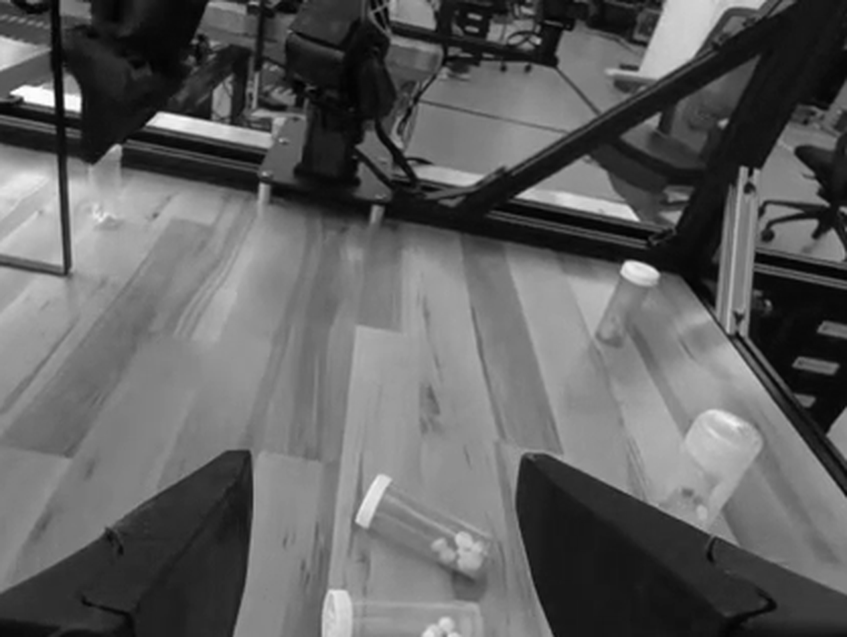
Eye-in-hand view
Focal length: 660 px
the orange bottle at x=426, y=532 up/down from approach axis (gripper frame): Down 118 millimeters
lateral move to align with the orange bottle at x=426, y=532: Right 30 millimeters
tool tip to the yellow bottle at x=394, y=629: 174 millimeters
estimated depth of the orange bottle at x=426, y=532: 303 millimeters
